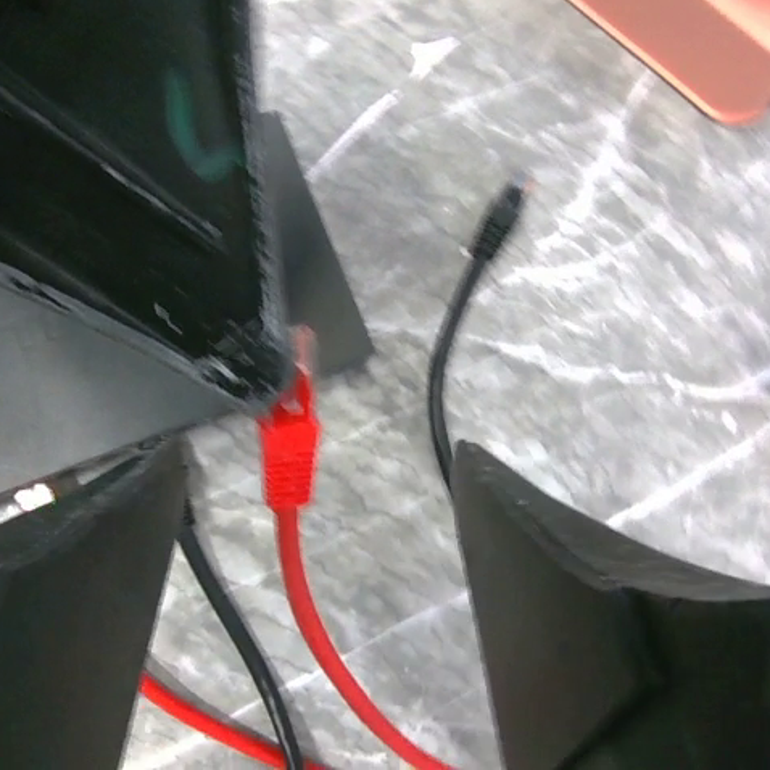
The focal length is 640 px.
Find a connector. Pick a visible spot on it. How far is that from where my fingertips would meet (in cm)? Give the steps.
Where the fingertips would meet: pixel (314, 459), depth ≈ 14.9 cm
Connector: pixel (290, 430), depth ≈ 13.9 cm
Ahead = object depth - fingertip depth = 13.9 - 14.9 = -1.0 cm
Right of the fingertips ≈ -0.5 cm
Down from the fingertips ≈ -0.7 cm
Distance = sqrt(ahead^2 + right^2 + down^2) = sqrt((-1.0)^2 + (-0.5)^2 + (-0.7)^2) = 1.3 cm
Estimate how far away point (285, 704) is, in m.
0.232
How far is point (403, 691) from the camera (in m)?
0.236
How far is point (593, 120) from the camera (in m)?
0.276
